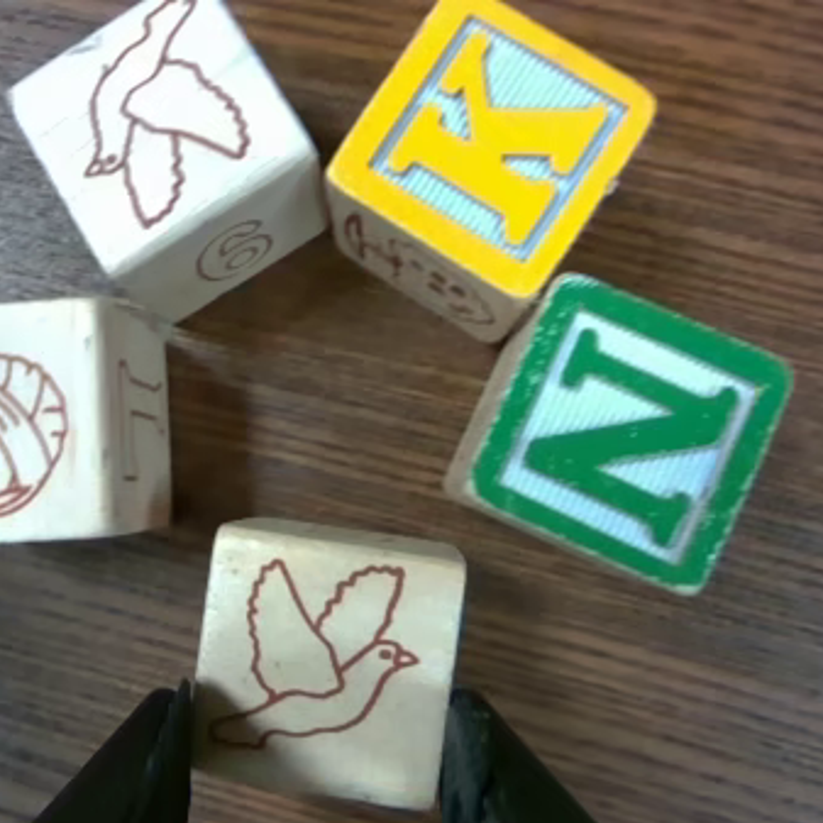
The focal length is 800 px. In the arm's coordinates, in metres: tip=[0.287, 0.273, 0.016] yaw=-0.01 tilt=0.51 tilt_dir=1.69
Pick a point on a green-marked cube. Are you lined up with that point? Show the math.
Green-marked cube: at (609, 455)
Where the gripper would land: (315, 729)
Gap right in the image ≈ 0.034 m
Gap up in the image ≈ 0.033 m
Image right, in the arm's axes = (cos(yaw), sin(yaw)) = (cos(-0.01), sin(-0.01)) = (1.000, -0.010)
Image up, in the arm's axes = (-sin(yaw), cos(yaw)) = (0.010, 1.000)
Move = gap right × image right + gap up × image up = 0.034 × (1.000, -0.010) + 0.033 × (0.010, 1.000) = (0.034, 0.033) m
Goal = tip + move = (0.287, 0.273) + (0.034, 0.033) = (0.321, 0.306) m
Distance to move = √(0.034² + 0.033²) = 0.047 m
Lined up (within 0.02 m)? 0.047 ≥ 0.02, so no
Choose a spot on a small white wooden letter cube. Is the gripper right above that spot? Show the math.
Small white wooden letter cube: at (333, 599)
Where the gripper would land: (315, 729)
Gap right in the image ≈ 0.003 m
Gap up in the image ≈ 0.016 m
Image right, in the arm's axes = (cos(yaw), sin(yaw)) = (cos(-0.01), sin(-0.01)) = (1.000, -0.010)
Image up, in the arm's axes = (-sin(yaw), cos(yaw)) = (0.010, 1.000)
Move = gap right × image right + gap up × image up = 0.003 × (1.000, -0.010) + 0.016 × (0.010, 1.000) = (0.003, 0.016) m
Goal = tip + move = (0.287, 0.273) + (0.003, 0.016) = (0.290, 0.289) m
Distance to move = √(0.003² + 0.016²) = 0.016 m
Lined up (within 0.02 m)? 0.016 < 0.02, so yes
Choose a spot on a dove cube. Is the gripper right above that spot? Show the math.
Dove cube: at (155, 113)
Where the gripper would land: (315, 729)
Gap right in the image ≈ -0.020 m
Gap up in the image ≈ 0.075 m
Image right, in the arm's axes = (cos(yaw), sin(yaw)) = (cos(-0.01), sin(-0.01)) = (1.000, -0.010)
Image up, in the arm's axes = (-sin(yaw), cos(yaw)) = (0.010, 1.000)
Move = gap right × image right + gap up × image up = -0.020 × (1.000, -0.010) + 0.075 × (0.010, 1.000) = (-0.019, 0.075) m
Goal = tip + move = (0.287, 0.273) + (-0.019, 0.075) = (0.268, 0.348) m
Distance to move = √((-0.019)² + 0.075²) = 0.077 m
Lined up (within 0.02 m)? 0.077 ≥ 0.02, so no
